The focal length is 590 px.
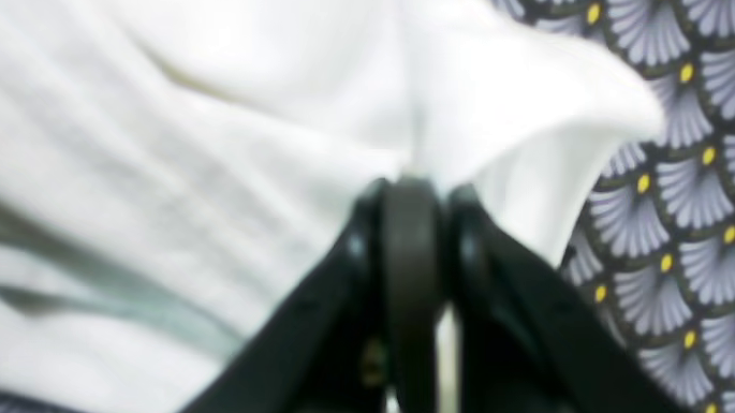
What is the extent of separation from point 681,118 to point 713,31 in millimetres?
30

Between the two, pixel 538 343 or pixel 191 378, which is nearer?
pixel 538 343

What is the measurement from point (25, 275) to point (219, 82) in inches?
2.81

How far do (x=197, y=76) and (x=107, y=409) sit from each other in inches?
3.67

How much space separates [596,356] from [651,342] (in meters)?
0.14

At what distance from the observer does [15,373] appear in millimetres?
163

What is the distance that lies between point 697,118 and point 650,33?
0.107 feet

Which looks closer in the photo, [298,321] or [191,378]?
[298,321]

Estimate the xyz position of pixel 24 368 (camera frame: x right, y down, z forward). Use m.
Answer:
(-0.090, 0.043, 0.164)

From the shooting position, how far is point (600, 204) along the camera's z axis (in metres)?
0.19

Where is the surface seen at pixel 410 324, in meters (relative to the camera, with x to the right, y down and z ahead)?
(0.007, 0.019, 0.093)

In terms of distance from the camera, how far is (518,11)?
181mm

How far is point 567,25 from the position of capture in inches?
7.19

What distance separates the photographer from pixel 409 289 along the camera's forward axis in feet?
0.30

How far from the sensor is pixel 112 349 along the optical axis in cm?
16.6

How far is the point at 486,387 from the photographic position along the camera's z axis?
93 mm

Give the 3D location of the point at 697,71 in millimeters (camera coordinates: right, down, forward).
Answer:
(111, -45, 189)

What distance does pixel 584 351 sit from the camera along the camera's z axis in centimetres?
7.1

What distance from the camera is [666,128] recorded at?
19.0cm

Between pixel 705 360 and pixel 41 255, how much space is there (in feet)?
0.68
